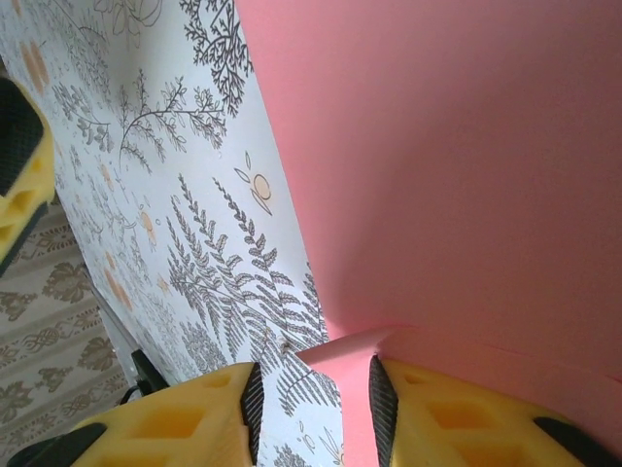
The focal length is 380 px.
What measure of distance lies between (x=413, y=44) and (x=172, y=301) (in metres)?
0.21

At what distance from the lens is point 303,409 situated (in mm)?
142

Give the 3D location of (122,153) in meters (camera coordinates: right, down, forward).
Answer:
(-0.098, -0.041, 0.193)

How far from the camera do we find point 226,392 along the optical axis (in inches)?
2.86

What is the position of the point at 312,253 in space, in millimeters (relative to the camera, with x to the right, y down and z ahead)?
(0, 5, 100)

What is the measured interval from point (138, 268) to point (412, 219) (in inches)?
9.50

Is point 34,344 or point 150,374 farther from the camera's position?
point 34,344

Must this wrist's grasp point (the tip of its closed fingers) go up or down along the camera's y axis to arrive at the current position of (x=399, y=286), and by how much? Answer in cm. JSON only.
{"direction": "up", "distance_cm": 2.4}

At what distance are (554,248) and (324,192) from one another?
1.89 inches

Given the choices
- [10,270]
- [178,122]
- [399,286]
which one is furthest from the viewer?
[10,270]

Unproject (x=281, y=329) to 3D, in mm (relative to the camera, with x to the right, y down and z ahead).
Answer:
(-11, 33, 131)

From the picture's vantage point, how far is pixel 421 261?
2.89 inches

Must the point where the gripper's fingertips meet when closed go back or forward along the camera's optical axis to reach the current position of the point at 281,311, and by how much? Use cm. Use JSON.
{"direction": "forward", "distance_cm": 3.3}

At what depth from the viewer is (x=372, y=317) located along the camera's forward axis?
3.58 inches

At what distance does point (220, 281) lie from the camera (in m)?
0.16

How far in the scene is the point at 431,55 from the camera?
5.7 centimetres

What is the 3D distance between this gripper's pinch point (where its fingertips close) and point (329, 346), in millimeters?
9

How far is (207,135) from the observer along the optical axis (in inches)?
4.69

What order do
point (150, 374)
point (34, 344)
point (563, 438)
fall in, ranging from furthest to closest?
1. point (34, 344)
2. point (150, 374)
3. point (563, 438)

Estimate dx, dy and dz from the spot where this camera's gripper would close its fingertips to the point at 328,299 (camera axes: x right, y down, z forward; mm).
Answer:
(3, -18, 9)

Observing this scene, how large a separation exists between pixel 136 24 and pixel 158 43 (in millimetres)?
16

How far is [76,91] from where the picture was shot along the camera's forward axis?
21.9 centimetres

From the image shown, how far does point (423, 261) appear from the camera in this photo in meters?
0.07

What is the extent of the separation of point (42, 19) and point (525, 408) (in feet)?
0.95

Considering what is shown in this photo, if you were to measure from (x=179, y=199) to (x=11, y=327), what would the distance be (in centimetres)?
53.3

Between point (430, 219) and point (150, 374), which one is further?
point (150, 374)

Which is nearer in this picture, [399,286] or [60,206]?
[399,286]
